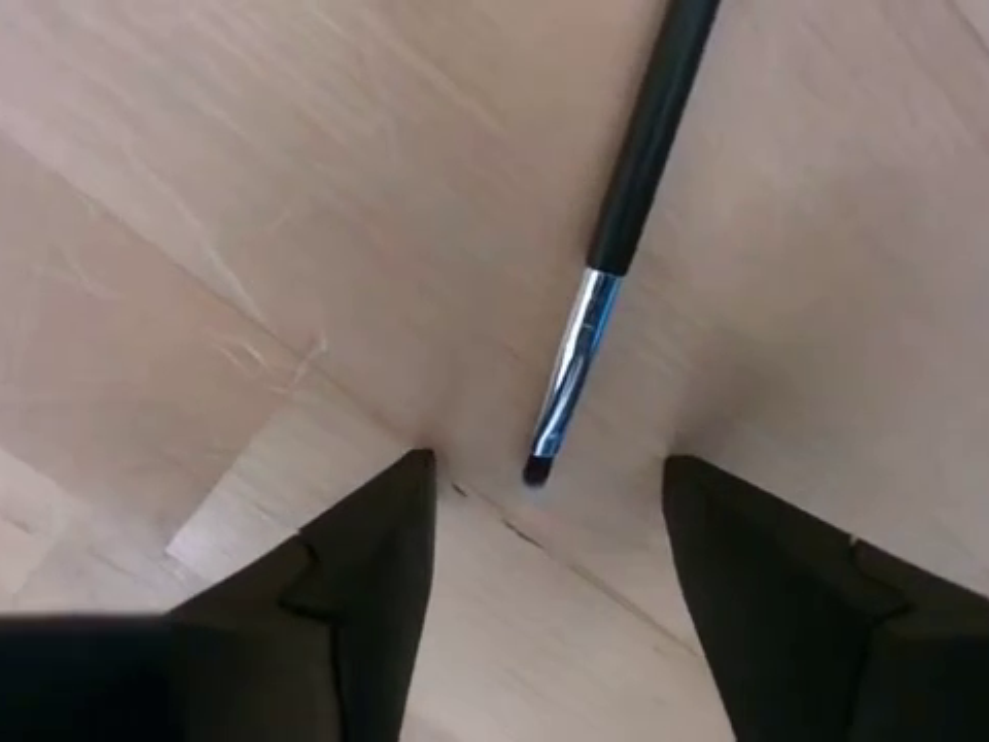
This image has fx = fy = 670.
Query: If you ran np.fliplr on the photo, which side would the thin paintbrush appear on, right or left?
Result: left
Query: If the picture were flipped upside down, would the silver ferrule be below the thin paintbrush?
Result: no
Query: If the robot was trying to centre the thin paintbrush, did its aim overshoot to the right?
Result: no
